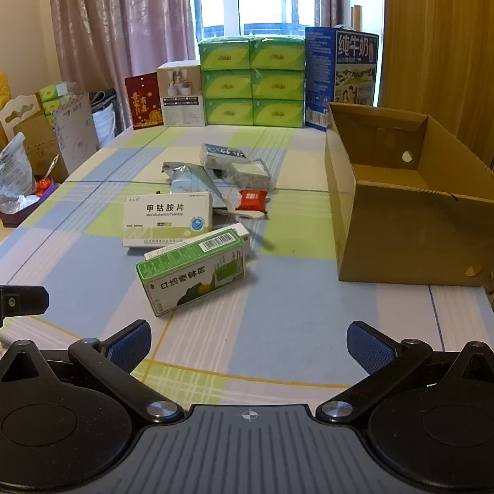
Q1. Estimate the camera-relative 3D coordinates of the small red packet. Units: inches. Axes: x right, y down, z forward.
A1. (0.2, -3.1, 17.6)

